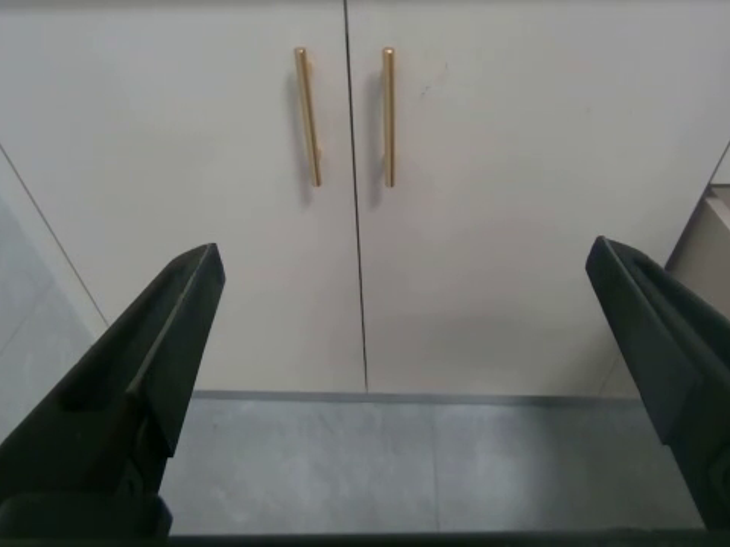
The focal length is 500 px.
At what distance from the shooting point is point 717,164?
1.729 feet

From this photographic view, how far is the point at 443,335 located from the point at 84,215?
1.675ft

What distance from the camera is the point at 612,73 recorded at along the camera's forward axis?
46.3 centimetres

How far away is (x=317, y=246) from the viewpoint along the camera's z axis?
0.626 metres

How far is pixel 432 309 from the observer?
27.56 inches

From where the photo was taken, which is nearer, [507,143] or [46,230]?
[507,143]

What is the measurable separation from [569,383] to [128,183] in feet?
2.392

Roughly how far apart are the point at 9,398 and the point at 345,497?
517 millimetres

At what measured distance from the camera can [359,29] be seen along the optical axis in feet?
1.455

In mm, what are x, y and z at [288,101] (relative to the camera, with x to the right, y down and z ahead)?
(-76, -173, 494)

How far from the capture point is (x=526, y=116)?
496mm

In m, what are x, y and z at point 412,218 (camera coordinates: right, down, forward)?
(0.059, -0.066, 0.589)

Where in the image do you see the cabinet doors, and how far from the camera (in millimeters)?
(341,181), 558 millimeters

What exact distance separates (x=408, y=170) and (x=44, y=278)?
1.673 feet

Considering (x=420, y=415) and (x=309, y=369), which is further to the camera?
(x=420, y=415)

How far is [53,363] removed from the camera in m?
0.682

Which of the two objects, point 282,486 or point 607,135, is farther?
point 282,486

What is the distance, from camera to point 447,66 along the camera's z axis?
46.4cm
